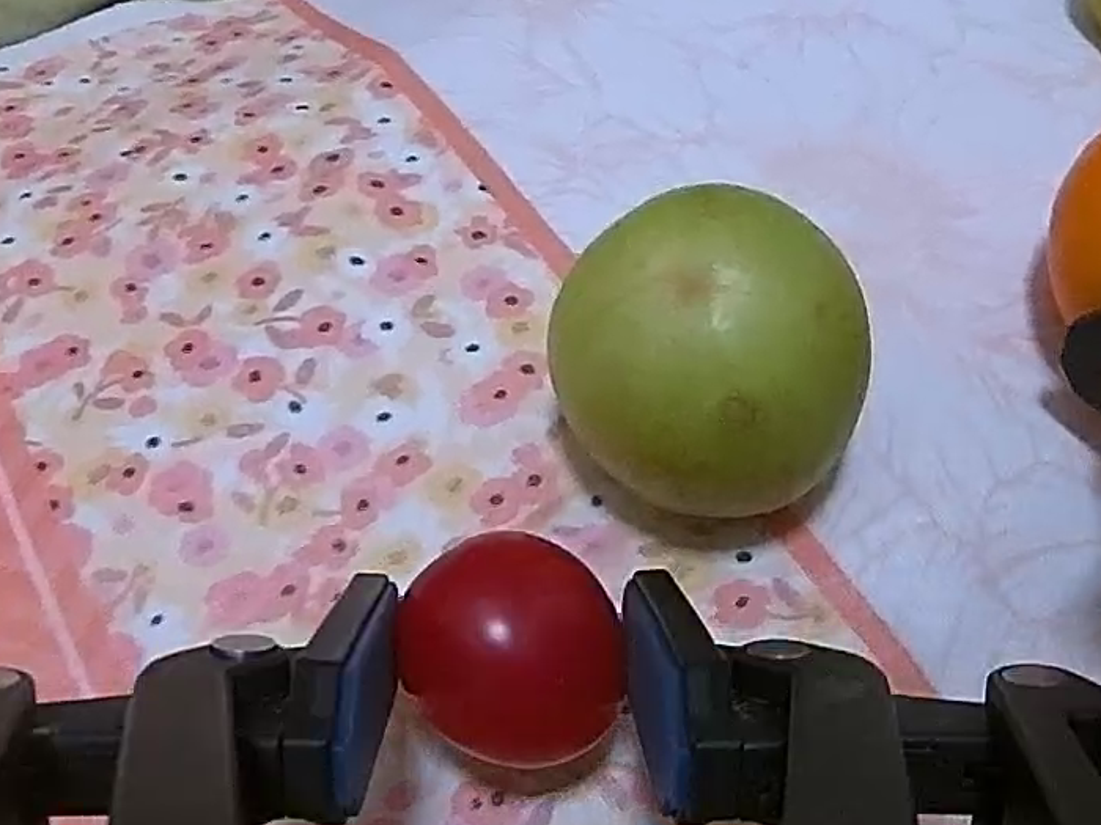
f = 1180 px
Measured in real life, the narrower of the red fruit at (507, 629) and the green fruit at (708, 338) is the red fruit.
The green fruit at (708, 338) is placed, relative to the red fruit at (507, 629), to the right in this shot.
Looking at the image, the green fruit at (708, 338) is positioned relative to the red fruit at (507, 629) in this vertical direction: up.
